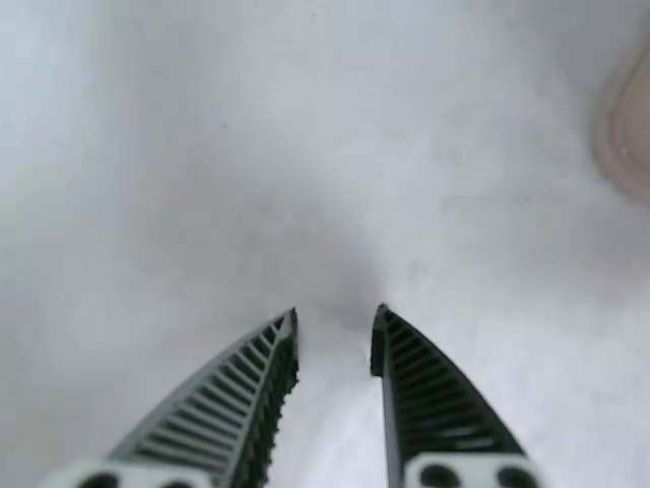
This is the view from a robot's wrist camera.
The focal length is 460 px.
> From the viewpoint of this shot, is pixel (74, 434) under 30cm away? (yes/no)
yes
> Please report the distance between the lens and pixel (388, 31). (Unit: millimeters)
roughly 131mm
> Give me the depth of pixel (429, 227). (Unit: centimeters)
roughly 13.2cm
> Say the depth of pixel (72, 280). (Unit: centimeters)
roughly 14.4cm
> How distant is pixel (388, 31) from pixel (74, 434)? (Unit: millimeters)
roughly 156mm
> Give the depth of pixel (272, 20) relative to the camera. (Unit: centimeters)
roughly 13.4cm
